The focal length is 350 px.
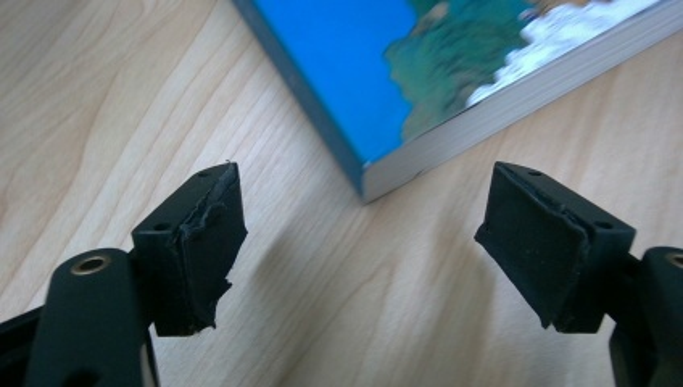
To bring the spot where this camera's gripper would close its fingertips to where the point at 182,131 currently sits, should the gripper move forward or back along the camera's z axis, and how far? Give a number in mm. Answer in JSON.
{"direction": "forward", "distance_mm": 19}

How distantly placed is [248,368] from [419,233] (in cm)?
6.4

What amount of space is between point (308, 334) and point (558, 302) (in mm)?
64

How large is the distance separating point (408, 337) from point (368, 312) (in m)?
0.01

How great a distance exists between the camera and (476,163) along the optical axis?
0.12m

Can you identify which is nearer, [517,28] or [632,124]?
[517,28]

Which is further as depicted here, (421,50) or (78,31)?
(78,31)

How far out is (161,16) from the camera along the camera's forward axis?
0.16m

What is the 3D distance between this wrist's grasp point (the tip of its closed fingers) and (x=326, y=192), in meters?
0.02

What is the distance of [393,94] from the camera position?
0.300 ft

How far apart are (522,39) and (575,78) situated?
38mm

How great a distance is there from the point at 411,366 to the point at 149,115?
0.420ft

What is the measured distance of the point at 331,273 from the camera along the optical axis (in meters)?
0.11

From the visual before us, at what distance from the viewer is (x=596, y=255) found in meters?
0.07

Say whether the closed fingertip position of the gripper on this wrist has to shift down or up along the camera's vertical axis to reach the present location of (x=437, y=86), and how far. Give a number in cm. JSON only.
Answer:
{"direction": "up", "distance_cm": 3.0}

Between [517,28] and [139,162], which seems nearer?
[517,28]

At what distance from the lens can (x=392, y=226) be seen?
0.370 feet

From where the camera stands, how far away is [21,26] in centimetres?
15.8

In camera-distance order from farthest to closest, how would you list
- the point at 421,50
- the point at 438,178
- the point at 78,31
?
the point at 78,31 > the point at 438,178 > the point at 421,50

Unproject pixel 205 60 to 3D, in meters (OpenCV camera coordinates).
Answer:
(-0.056, -0.055, 0.144)

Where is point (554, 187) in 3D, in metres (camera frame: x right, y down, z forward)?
(0.049, -0.001, 0.080)

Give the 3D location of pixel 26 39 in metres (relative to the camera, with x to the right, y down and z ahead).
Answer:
(-0.140, -0.068, 0.154)

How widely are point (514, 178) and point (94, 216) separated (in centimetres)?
13.2

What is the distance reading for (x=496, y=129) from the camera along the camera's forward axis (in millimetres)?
121

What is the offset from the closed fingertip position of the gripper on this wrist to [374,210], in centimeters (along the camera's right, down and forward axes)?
(0.1, 0.4, 0.4)

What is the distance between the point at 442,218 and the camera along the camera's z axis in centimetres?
11.3

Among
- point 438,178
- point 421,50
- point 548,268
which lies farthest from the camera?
point 438,178
